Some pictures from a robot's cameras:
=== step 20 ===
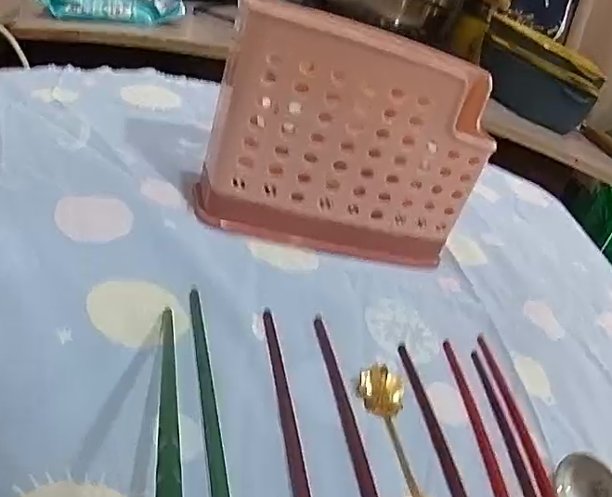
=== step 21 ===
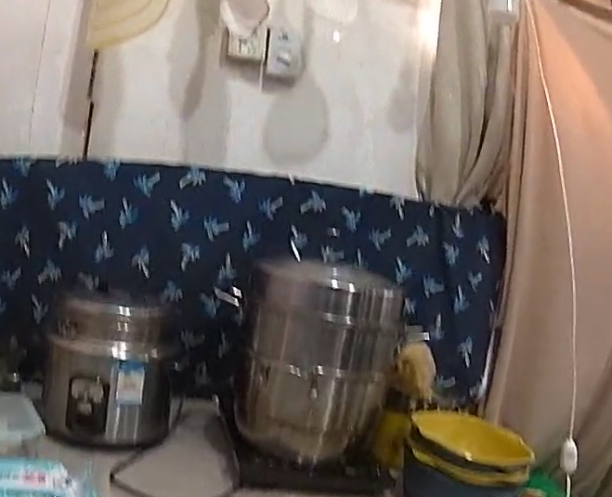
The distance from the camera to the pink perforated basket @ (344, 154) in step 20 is 36 centimetres.
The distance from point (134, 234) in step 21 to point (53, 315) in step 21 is 29 centimetres.
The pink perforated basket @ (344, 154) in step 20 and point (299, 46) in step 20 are 8 centimetres apart.
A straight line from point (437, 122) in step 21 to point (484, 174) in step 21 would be 17 centimetres long.
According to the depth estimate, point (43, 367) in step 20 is 24 centimetres from the camera.
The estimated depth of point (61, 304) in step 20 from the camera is 27 centimetres.
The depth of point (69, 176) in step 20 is 37 centimetres.
